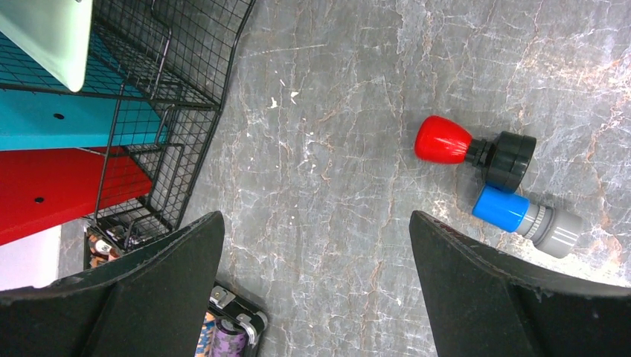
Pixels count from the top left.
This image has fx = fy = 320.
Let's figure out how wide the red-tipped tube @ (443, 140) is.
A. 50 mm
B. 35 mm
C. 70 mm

B

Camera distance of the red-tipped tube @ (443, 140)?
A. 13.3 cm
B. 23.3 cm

B

